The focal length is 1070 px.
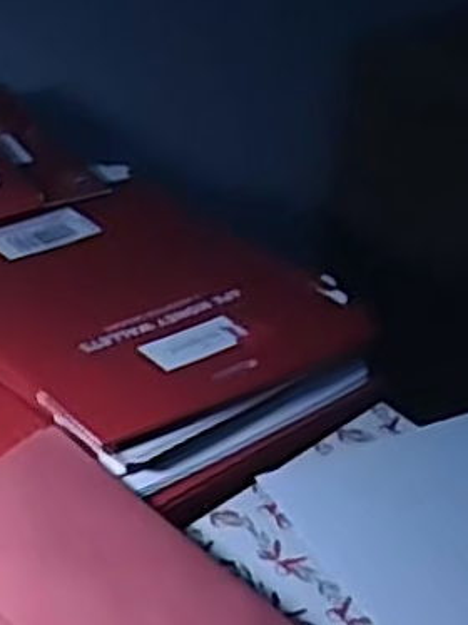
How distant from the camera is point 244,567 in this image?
0.509m

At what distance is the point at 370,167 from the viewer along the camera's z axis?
41.89 inches

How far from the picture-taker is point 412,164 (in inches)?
40.91

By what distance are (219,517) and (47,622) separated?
14.3cm

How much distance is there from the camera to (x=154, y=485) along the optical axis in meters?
0.516

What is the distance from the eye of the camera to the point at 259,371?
1.846 feet

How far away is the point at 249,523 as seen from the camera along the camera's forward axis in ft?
1.756

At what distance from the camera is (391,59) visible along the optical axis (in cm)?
101.6

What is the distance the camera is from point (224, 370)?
1.854ft

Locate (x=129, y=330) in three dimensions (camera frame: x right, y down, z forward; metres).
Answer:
(-0.058, 0.010, 0.589)

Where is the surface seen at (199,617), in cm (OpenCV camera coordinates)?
(-1.4, 12.4, 43.2)

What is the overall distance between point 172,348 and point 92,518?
5.16 inches

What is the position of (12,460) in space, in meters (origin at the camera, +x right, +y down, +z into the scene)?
(-0.105, 0.070, 0.500)

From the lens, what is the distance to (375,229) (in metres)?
1.106
